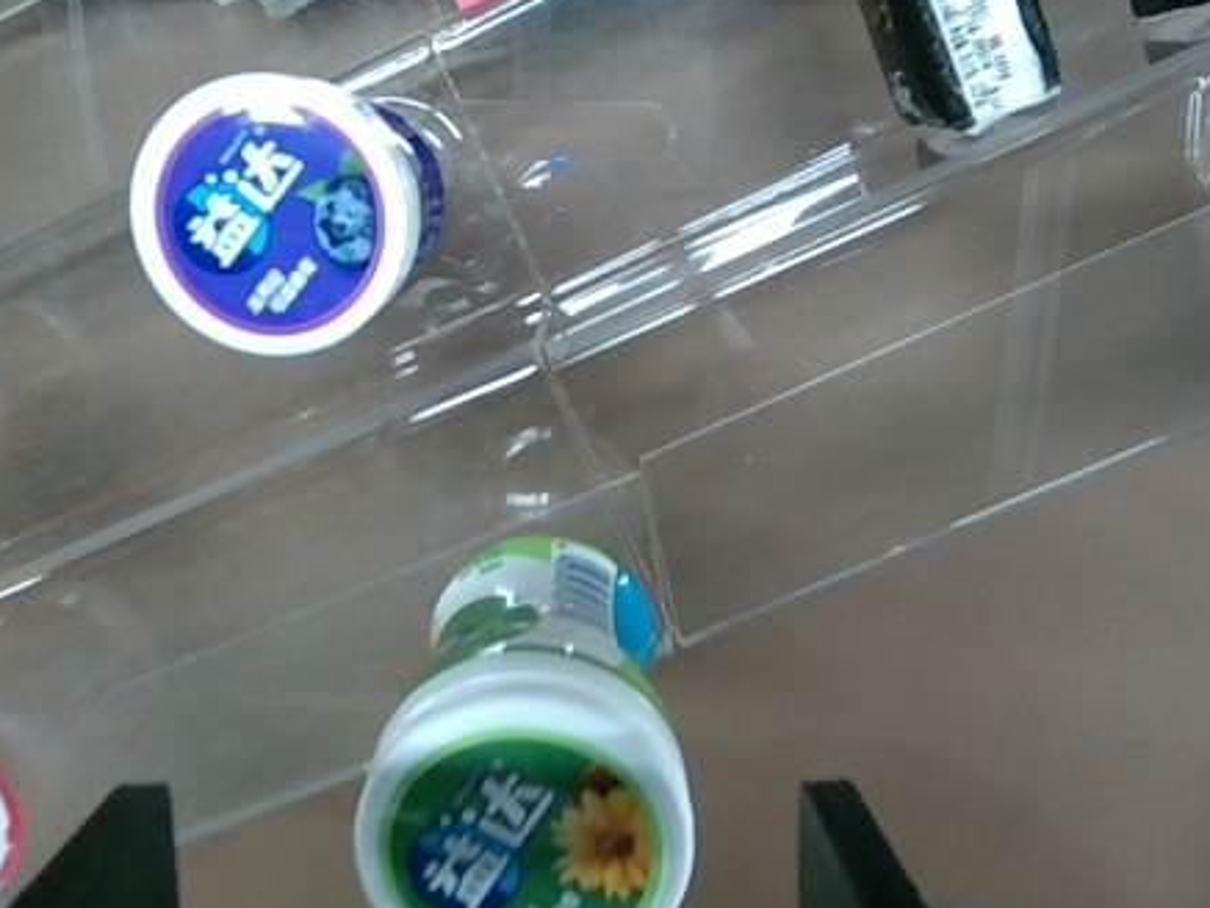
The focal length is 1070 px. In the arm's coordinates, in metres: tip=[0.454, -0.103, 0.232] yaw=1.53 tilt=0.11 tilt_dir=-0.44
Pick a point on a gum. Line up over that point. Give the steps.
Gum: at (527, 820)
Going straight down, the gripper lands at: (503, 754)
Gap right in the image ≈ 0.003 m
Gap up in the image ≈ -0.012 m
Image right, in the arm's axes = (cos(yaw), sin(yaw)) = (cos(1.53), sin(1.53)) = (0.041, 0.999)
Image up, in the arm's axes = (-sin(yaw), cos(yaw)) = (-0.999, 0.041)
Move = gap right × image right + gap up × image up = 0.003 × (0.041, 0.999) + (-0.012) × (-0.999, 0.041) = (0.012, 0.003) m
Goal = tip + move = (0.454, -0.103) + (0.012, 0.003) = (0.466, -0.100) m
Length of the move = √(0.012² + 0.003²) = 0.012 m
Lined up before the move (within 0.02 m)? 0.012 < 0.02, so yes
